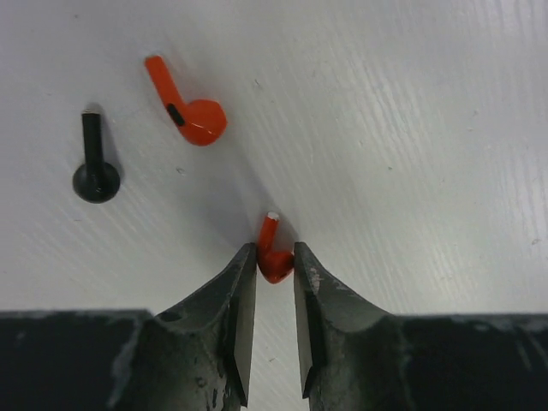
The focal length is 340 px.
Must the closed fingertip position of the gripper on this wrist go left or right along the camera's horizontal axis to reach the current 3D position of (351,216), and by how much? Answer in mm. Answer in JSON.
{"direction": "right", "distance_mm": 34}

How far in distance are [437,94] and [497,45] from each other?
0.024m

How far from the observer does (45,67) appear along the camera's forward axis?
106mm

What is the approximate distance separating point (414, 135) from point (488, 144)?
0.107 ft

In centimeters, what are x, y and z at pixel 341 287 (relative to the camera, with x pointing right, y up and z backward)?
(1.7, -2.3, -9.4)

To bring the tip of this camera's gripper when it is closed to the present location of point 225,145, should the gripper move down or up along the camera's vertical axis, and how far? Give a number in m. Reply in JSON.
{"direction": "up", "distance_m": 0.041}

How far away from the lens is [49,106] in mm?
112

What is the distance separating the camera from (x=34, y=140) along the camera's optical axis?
0.117m

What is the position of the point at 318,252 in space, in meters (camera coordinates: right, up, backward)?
(0.018, -0.022, -0.154)

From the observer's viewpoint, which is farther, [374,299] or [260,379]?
[260,379]

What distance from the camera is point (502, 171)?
0.465 ft

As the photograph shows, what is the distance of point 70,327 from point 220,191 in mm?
102

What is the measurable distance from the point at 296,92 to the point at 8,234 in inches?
5.06

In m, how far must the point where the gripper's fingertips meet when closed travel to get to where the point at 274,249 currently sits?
0.001

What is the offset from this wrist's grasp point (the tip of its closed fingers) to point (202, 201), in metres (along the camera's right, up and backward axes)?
(-0.029, 0.020, 0.014)

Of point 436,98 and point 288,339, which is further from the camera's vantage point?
point 288,339

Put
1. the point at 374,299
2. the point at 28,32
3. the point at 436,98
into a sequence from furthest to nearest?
the point at 374,299 > the point at 436,98 > the point at 28,32

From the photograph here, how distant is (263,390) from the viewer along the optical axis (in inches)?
8.05

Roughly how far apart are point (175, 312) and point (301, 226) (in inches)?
3.15

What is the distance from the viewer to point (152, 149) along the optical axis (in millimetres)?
123

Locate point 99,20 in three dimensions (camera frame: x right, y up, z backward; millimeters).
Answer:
(-55, 56, -101)

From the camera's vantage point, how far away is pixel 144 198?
0.132 metres

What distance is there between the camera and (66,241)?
0.139 meters

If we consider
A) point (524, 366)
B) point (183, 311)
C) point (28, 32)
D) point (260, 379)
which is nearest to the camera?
point (524, 366)

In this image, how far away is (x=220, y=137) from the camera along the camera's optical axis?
12.3cm

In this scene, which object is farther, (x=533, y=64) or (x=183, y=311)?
(x=533, y=64)

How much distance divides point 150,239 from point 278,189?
5.9cm
